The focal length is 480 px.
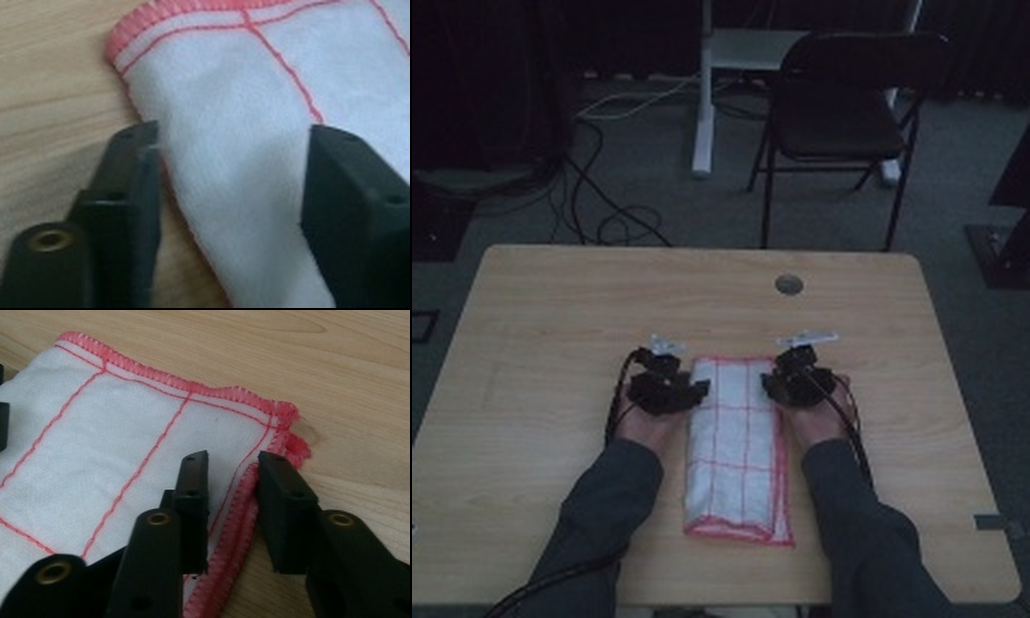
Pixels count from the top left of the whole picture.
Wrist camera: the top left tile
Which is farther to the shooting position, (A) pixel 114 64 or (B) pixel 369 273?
(A) pixel 114 64

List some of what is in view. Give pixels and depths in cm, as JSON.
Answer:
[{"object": "cloth", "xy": [382, 84], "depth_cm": 12.6}]

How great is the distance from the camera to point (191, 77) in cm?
10.0

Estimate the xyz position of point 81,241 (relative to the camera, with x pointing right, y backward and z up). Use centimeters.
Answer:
(-1.8, -6.7, -1.2)

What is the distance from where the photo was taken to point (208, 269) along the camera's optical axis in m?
0.107

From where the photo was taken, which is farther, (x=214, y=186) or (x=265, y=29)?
(x=265, y=29)

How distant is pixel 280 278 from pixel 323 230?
0.044 ft

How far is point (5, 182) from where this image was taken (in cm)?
10.3

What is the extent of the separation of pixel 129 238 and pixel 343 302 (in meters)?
0.036

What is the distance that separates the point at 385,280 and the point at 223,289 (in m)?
0.042

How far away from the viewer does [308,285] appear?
90mm

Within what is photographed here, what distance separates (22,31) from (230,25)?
0.178 feet

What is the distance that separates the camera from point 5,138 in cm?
10.8

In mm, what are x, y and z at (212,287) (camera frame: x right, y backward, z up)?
(2, -106, -30)

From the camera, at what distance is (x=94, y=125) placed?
0.116m

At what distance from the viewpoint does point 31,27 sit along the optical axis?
123mm

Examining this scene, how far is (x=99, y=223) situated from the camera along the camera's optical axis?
0.069 meters

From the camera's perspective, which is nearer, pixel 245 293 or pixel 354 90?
pixel 245 293
